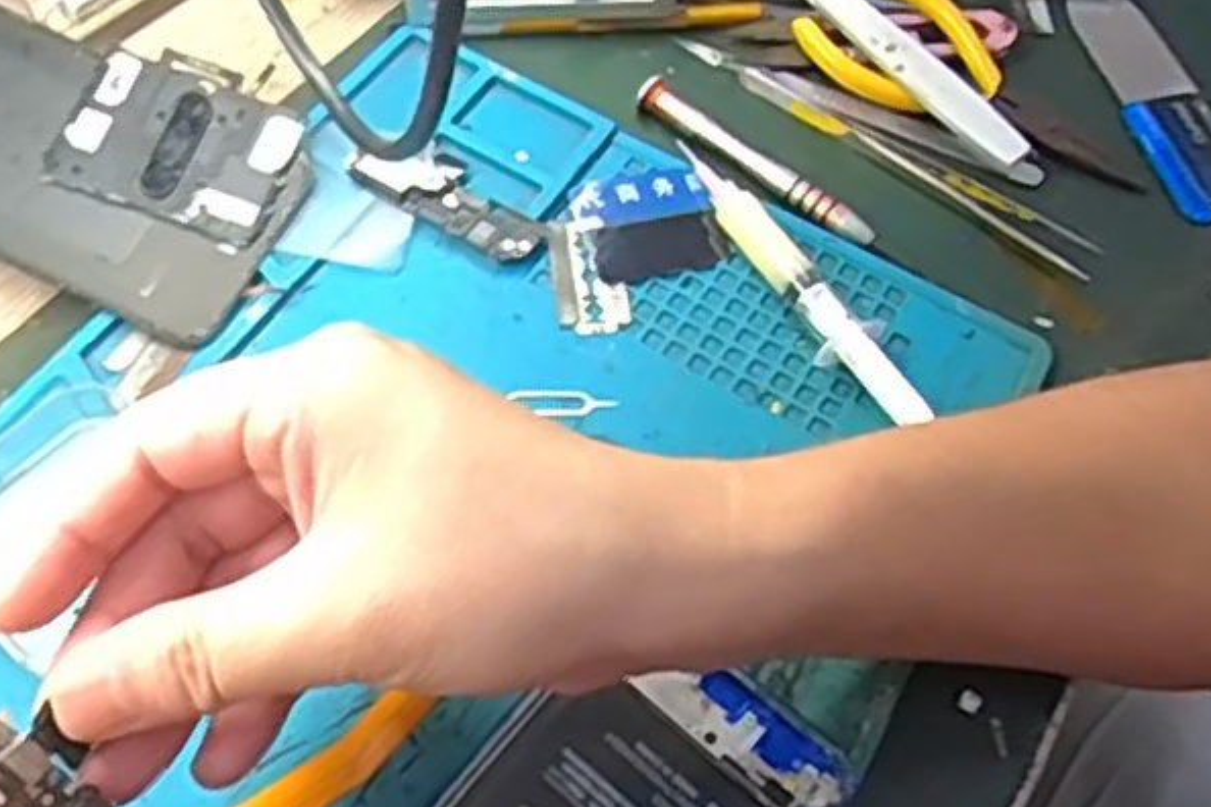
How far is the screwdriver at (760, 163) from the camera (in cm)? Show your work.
Edge pixels: (639, 86), (869, 245)
Real span parallel to the image plane ~ 9.5 cm
Span in pixels = sqrt((869 - 639)**2 + (245 - 86)**2) = 280 px
Focal length ~ 1230 px
Depth = focal length * real span / span in pixels = 1230 * 9.5 / 280 = 41.7 cm
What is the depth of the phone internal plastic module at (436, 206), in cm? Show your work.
Edge pixels: (362, 153), (541, 251)
Real span parallel to the image plane ~ 6.5 cm
Span in pixels = sqrt((541 - 362)**2 + (251 - 153)**2) = 204 px
Depth = focal length * real span / span in pixels = 1230 * 6.5 / 204 = 39.2 cm
